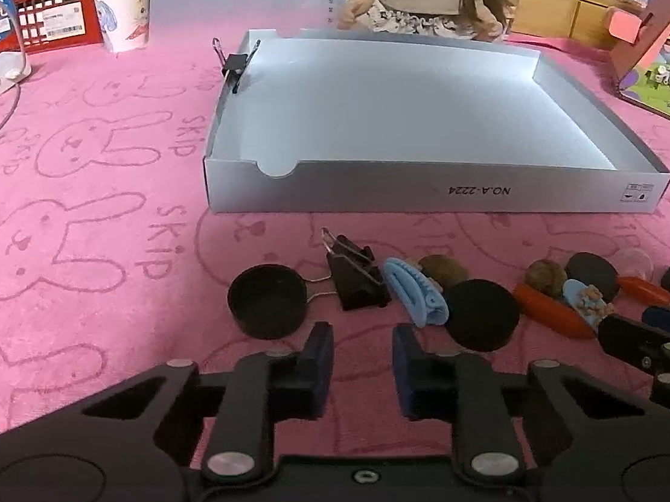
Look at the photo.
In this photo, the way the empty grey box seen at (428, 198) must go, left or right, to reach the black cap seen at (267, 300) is left.
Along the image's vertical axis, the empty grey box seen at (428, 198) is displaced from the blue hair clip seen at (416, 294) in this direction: up.
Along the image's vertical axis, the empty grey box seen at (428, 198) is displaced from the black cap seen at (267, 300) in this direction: up.
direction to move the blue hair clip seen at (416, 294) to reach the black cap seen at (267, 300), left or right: left
